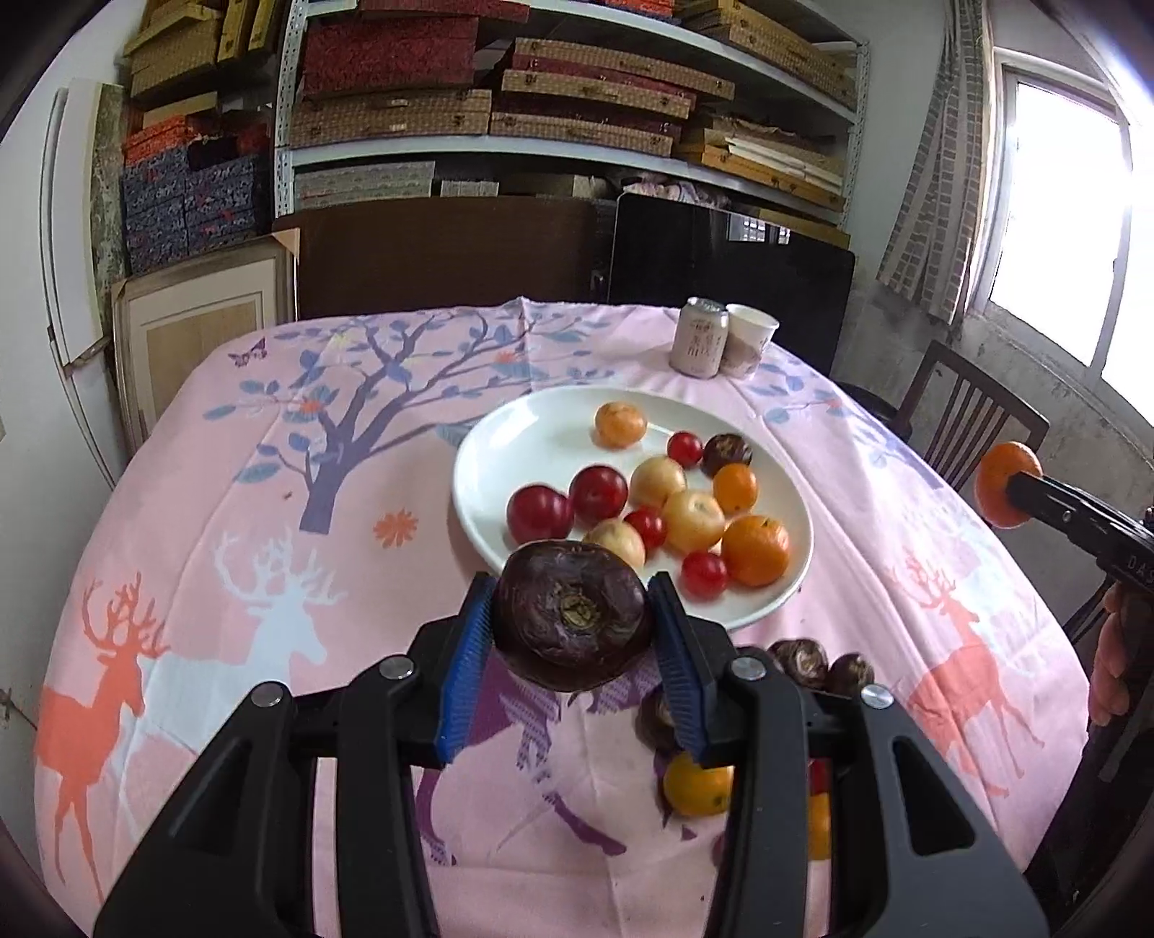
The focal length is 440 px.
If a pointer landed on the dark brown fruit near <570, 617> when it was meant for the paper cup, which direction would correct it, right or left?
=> right
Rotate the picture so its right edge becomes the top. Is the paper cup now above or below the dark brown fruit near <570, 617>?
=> above
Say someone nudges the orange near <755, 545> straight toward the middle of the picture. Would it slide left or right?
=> left
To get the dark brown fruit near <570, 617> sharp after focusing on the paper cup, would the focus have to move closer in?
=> yes
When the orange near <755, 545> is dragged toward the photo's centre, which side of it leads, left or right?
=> left
